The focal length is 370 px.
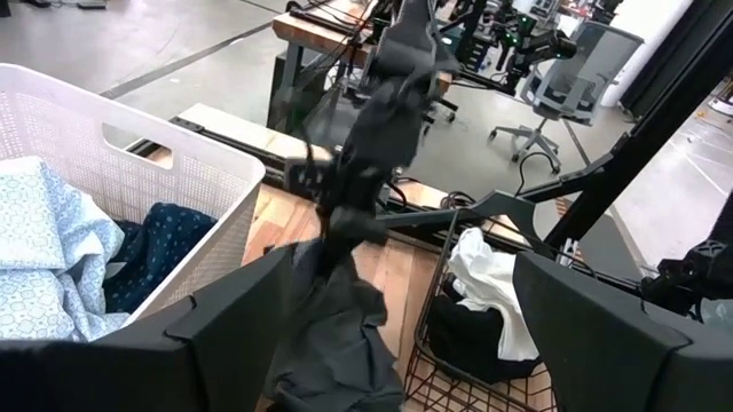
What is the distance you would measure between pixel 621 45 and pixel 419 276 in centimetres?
342.1

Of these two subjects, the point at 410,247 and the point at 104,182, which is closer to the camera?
the point at 104,182

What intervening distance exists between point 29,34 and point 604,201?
3433 mm

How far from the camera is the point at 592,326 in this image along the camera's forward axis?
74 millimetres

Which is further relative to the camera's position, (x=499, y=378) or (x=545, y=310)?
(x=499, y=378)

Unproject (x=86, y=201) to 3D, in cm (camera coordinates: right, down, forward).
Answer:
(-26.2, -0.6, 34.0)

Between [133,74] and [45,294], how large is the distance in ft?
8.989

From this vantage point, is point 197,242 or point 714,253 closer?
point 197,242

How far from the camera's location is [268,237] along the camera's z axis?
59.8 centimetres

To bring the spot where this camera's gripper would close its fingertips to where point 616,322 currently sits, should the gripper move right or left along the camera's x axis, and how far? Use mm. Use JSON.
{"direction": "right", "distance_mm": 35}

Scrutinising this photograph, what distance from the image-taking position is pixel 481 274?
1.574ft

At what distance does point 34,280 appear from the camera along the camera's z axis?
259 millimetres

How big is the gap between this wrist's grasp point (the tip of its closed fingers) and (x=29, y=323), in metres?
0.274

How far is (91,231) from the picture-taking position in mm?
312

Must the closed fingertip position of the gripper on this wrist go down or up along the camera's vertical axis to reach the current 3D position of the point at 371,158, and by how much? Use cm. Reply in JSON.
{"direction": "up", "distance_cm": 6.5}

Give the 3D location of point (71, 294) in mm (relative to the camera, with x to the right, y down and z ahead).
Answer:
(-230, 66, 284)

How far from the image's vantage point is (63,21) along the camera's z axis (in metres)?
2.760

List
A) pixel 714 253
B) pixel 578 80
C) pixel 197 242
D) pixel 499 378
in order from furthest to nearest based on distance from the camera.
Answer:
pixel 578 80 → pixel 714 253 → pixel 499 378 → pixel 197 242

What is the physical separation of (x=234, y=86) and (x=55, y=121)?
2.560 metres

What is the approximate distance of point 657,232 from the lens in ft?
9.308

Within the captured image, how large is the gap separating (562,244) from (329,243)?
47.5 cm

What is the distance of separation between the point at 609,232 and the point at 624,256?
26.5 cm

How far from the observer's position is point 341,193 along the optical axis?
36.4 centimetres

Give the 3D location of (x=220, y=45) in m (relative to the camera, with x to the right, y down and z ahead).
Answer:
(-1.323, -1.462, 3.286)

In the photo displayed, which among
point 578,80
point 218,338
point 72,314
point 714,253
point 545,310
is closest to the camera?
point 218,338

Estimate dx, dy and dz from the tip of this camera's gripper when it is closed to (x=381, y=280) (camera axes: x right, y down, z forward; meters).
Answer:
(0.011, 0.097, 0.490)

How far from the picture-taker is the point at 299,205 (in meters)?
0.678
